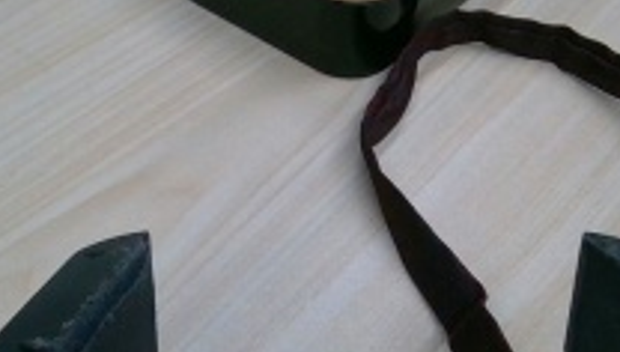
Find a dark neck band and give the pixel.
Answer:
[570, 70]

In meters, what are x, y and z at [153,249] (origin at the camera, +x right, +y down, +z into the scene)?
(-0.044, 0.021, 0.182)

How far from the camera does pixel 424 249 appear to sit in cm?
17.5

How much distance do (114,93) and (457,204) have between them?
0.119m

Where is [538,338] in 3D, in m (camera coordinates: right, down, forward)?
(0.059, 0.042, 0.164)

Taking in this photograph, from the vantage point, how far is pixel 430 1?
230mm

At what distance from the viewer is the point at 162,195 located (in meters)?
0.194

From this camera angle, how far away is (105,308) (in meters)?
0.077

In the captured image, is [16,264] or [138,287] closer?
[138,287]

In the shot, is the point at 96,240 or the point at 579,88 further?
the point at 579,88

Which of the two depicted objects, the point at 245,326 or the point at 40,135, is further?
the point at 40,135

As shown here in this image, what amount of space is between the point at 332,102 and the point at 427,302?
8.0 centimetres

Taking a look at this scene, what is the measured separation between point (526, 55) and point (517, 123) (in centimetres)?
3.5

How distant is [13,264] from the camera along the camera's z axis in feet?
0.583

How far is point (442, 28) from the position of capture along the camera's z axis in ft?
0.774

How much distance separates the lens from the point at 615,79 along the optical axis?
21.9 centimetres

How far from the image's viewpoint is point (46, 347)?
6.6 cm

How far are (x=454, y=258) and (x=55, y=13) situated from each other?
0.178 metres
